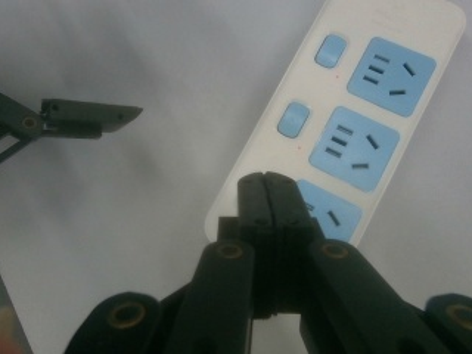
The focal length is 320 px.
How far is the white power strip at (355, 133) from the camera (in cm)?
15.8
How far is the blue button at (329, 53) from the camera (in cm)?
18.0
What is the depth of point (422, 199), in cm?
17.6
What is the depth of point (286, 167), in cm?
15.9
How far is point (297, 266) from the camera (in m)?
0.08
